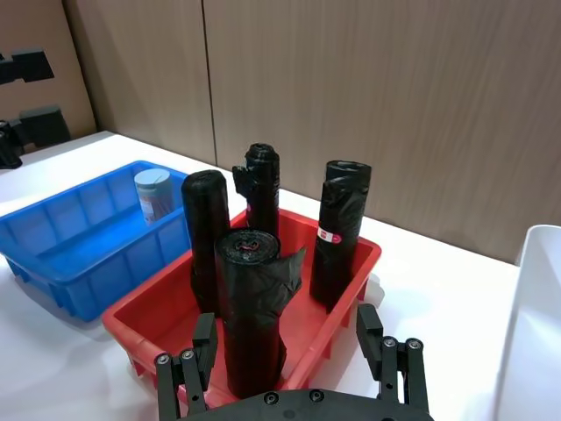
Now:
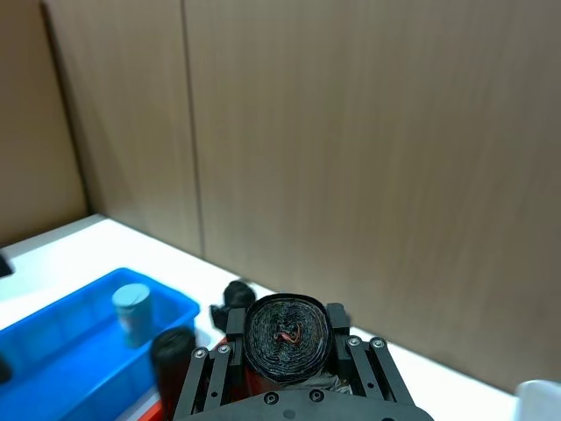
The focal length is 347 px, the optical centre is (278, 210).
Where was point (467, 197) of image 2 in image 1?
[486, 62]
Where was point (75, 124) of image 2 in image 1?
[79, 32]
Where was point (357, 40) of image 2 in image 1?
out of view
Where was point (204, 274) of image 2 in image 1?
hidden
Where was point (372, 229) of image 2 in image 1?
[387, 110]
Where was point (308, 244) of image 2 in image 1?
[322, 135]
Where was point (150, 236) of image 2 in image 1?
[161, 149]
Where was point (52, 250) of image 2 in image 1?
[66, 160]
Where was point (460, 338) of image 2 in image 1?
[469, 214]
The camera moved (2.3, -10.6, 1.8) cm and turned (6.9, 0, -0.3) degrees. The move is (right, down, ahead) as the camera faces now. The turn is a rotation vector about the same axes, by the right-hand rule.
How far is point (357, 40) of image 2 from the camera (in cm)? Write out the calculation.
Same point in image 1: out of view, so can't triangulate
Estimated depth ≈ 39.5 cm
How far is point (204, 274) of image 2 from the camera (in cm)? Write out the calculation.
Same point in image 1: hidden, so can't triangulate
Estimated depth ≈ 66.4 cm
